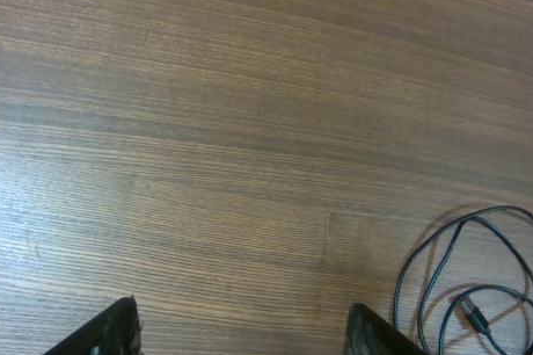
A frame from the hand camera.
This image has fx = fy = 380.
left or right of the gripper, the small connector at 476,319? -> right
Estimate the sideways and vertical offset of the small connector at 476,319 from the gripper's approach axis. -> right: 19.9cm / down: 17.3cm
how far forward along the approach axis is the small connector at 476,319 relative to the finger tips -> 16.9cm
